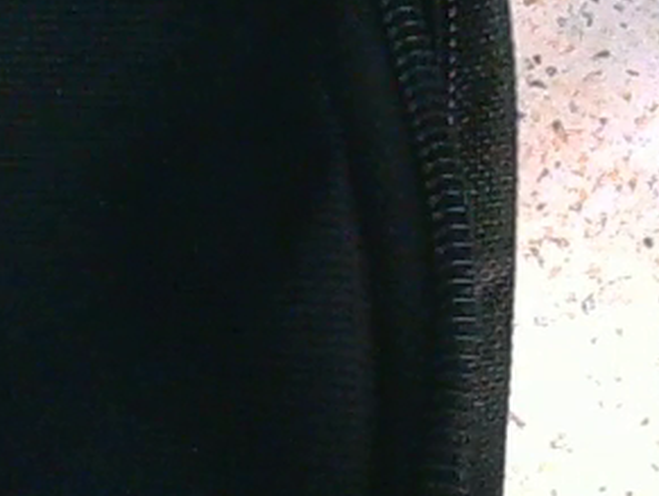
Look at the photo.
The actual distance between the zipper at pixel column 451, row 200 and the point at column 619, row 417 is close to 3.4 in.
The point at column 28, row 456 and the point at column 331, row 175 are 2.4 in apart.
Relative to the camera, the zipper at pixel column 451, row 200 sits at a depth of 4.2 in.
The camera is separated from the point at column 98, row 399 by 5.2 in.
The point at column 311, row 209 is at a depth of 4.8 in.
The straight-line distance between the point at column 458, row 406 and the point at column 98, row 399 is 2.3 in.
